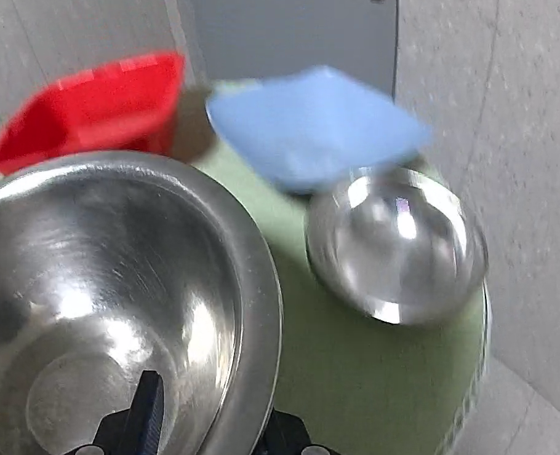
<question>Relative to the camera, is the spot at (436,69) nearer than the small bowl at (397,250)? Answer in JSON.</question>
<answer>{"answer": false}</answer>
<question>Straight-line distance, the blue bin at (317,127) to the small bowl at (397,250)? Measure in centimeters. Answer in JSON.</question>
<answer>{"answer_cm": 15.8}</answer>
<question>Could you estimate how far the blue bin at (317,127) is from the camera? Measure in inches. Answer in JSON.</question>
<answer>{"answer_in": 13.9}</answer>
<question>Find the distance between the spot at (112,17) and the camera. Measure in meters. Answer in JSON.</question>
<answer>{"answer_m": 1.189}</answer>
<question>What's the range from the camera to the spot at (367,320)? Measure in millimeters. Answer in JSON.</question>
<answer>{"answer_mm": 244}</answer>
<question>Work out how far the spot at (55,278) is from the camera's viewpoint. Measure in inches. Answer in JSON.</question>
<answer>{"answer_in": 6.6}</answer>
